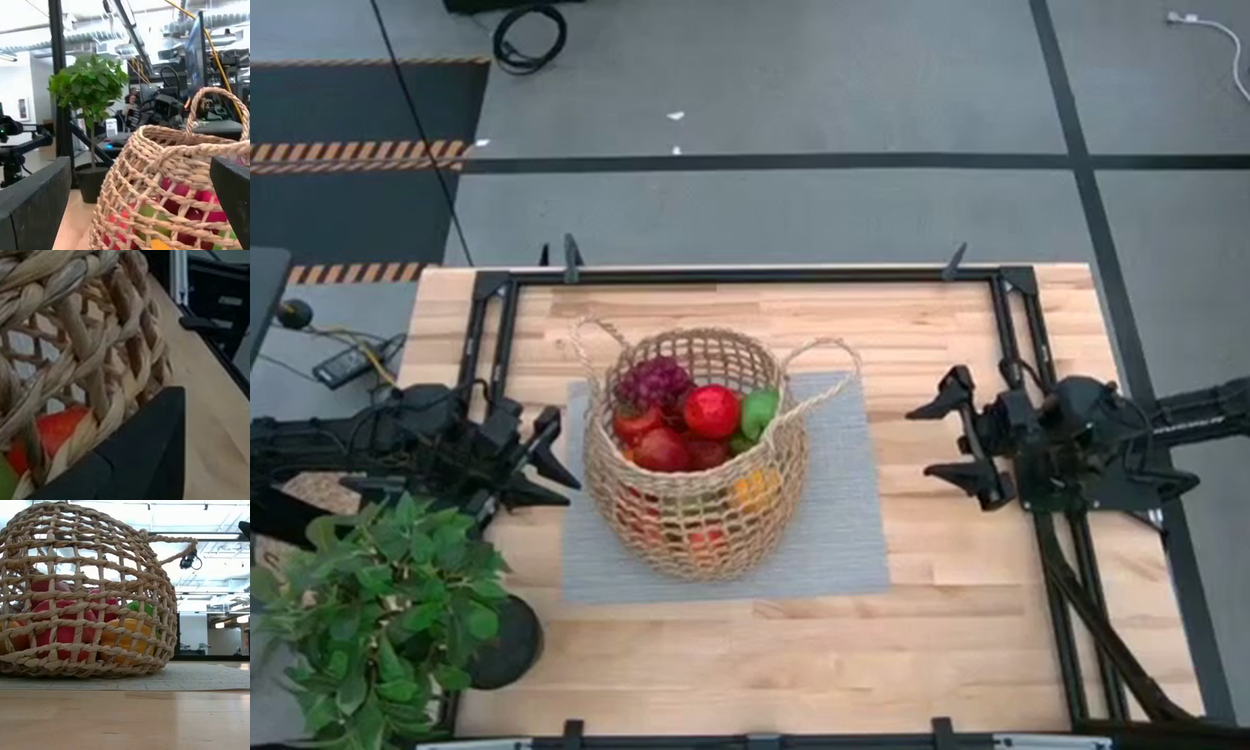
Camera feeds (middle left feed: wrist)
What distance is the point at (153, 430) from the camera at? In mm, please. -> about 83 mm
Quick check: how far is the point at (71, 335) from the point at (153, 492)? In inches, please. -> about 2.5 in
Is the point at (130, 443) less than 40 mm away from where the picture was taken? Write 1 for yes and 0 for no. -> 0
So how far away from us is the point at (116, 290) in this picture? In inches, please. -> about 5.6 in
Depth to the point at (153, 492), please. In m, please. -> about 0.067 m
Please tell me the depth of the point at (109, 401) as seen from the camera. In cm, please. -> about 13.6 cm
